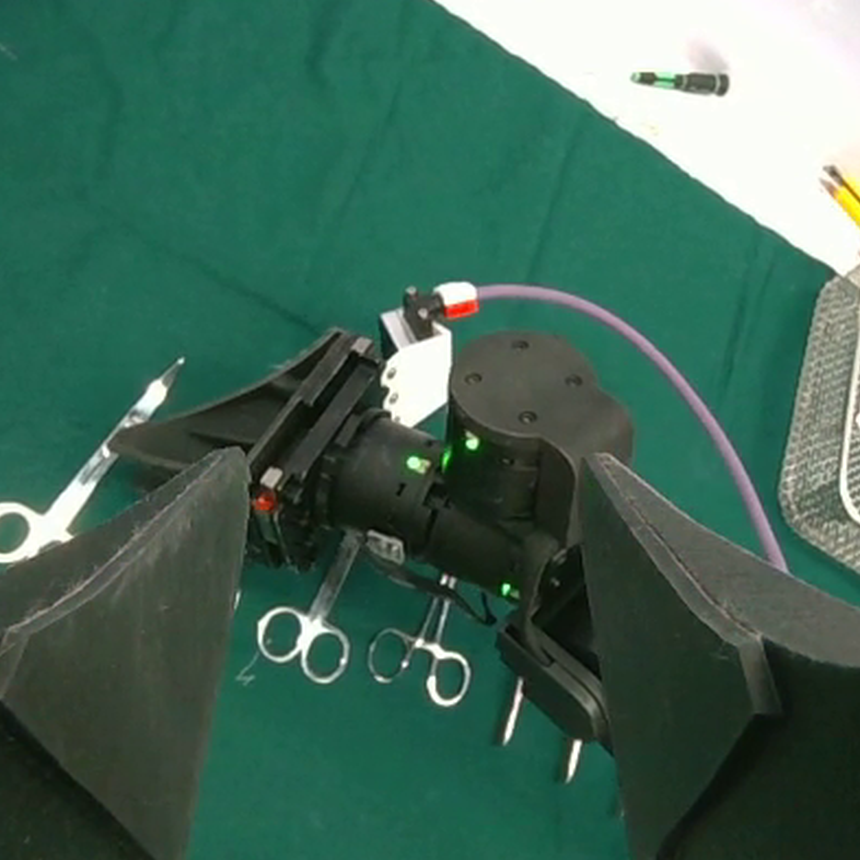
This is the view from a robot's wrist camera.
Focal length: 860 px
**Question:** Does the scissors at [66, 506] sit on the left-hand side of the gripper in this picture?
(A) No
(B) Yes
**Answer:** (B) Yes

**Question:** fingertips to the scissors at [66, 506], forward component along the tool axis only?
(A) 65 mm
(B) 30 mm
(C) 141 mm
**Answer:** (C) 141 mm

